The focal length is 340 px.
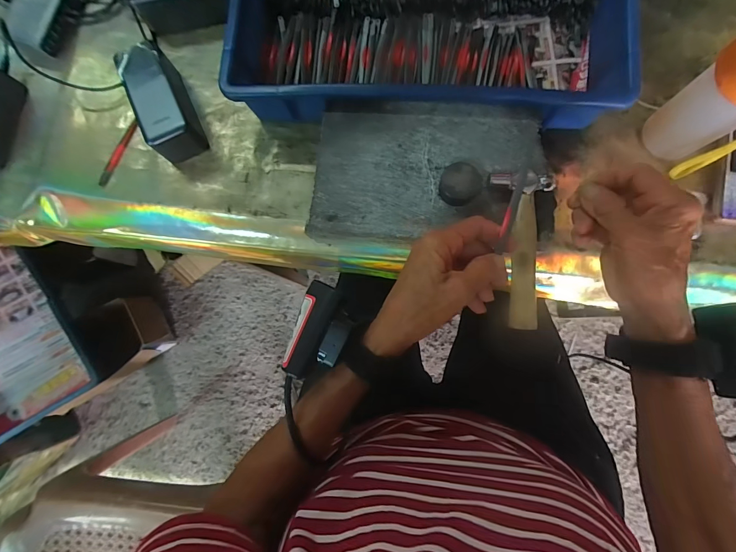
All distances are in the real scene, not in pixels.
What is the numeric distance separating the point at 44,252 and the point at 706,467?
1.028m

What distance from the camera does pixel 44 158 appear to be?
44.9 centimetres

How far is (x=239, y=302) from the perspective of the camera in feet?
3.152

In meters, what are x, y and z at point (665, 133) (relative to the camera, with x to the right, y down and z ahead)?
(0.323, -0.155, 0.374)

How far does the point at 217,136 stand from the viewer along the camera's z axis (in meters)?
0.433

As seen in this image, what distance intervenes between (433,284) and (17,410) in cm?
102.4

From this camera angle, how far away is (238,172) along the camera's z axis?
0.423m

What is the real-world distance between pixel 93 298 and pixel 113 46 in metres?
0.630

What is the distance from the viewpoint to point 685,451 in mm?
247

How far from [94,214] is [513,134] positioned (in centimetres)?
50.4

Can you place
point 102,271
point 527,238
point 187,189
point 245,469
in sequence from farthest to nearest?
1. point 102,271
2. point 187,189
3. point 527,238
4. point 245,469

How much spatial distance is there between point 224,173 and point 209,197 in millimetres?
35

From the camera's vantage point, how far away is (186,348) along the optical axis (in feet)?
3.083

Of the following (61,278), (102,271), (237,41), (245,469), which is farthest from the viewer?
(102,271)

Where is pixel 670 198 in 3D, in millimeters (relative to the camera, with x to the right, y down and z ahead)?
(217, -56, 247)

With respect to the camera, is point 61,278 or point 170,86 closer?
point 170,86

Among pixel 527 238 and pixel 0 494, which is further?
pixel 0 494

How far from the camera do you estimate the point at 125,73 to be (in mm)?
395

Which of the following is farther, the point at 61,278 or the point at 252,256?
the point at 61,278

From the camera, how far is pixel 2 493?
81.8 cm

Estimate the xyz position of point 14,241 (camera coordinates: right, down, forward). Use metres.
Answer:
(-0.497, -0.049, 0.484)

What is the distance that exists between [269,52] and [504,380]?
1.687 feet

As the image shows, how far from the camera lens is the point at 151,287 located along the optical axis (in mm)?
1000
